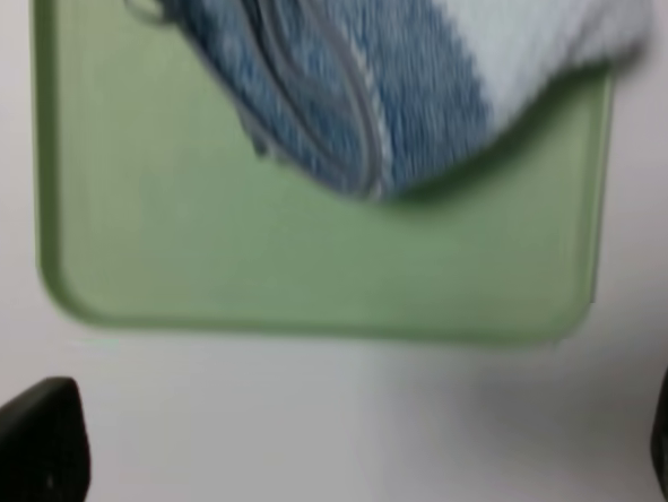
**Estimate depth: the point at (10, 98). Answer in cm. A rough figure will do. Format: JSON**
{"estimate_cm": 35}

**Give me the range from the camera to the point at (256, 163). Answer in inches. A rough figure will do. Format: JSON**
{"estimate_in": 13}

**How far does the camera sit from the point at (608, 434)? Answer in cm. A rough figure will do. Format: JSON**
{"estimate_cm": 34}

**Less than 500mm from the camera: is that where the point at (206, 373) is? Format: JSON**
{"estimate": true}

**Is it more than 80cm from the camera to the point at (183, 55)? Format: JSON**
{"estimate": false}

